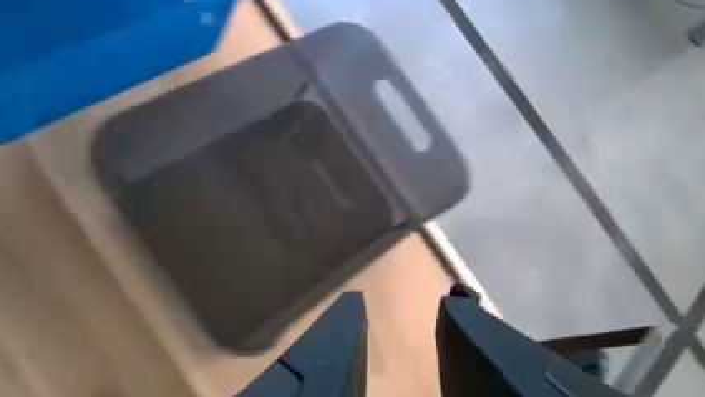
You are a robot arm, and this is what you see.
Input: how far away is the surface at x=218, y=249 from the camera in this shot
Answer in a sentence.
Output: It's roughly 343 mm from the lens.
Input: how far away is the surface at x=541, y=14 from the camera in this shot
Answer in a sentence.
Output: It's roughly 2186 mm from the lens.
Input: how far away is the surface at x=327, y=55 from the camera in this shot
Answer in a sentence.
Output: It's roughly 366 mm from the lens.
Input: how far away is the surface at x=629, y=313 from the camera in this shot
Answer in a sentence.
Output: It's roughly 1813 mm from the lens.
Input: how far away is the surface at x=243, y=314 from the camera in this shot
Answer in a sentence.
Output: It's roughly 334 mm from the lens.
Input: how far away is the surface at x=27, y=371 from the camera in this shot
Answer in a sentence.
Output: It's roughly 316 mm from the lens.
